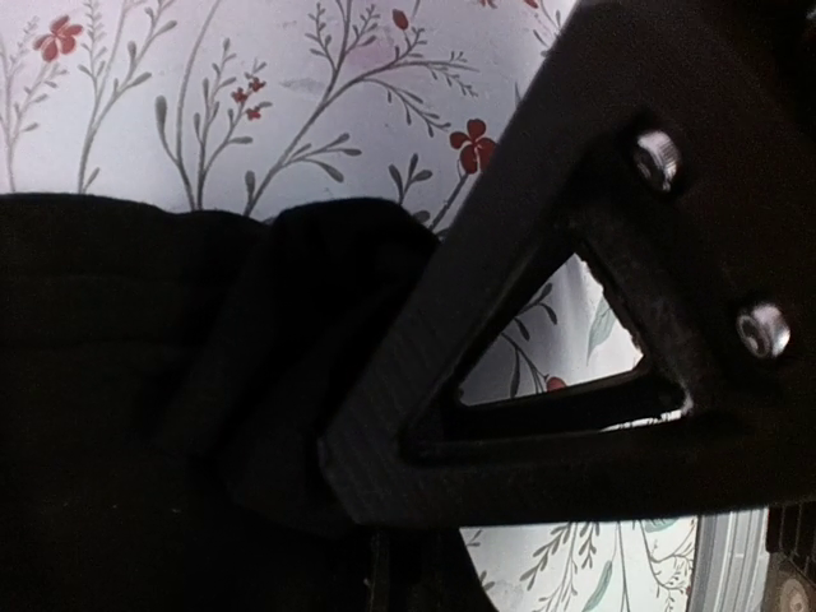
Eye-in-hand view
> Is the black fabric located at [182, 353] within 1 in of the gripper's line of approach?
No.
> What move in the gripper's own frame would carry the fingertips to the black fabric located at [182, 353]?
Left 1.9 in, up 1.6 in and forward 0.3 in.
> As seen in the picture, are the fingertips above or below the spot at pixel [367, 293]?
Below.
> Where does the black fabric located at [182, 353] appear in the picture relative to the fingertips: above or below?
Above.
